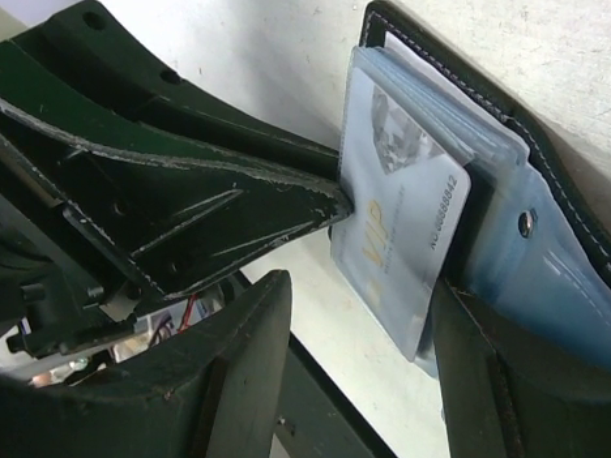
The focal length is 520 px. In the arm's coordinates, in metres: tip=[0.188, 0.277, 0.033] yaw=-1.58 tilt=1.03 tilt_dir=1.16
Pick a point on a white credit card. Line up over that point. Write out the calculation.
White credit card: at (406, 187)
Spot straight below the gripper: (401, 265)
Error right in the picture ~ 0.002 m
Error up in the picture ~ 0.027 m
Picture right, in the arm's axes = (cos(yaw), sin(yaw)) = (cos(-1.58), sin(-1.58)) = (-0.009, -1.000)
Picture up, in the arm's axes = (-sin(yaw), cos(yaw)) = (1.000, -0.009)
Move = error right * picture right + error up * picture up = 0.002 * (-0.009, -1.000) + 0.027 * (1.000, -0.009) = (0.027, -0.002) m
New position = tip + move = (0.188, 0.277) + (0.027, -0.002) = (0.215, 0.275) m
Distance to move = sqrt(0.027**2 + (-0.002)**2) = 0.027 m
Lined up to begin with (within 0.02 m)? 0.027 >= 0.02, so no
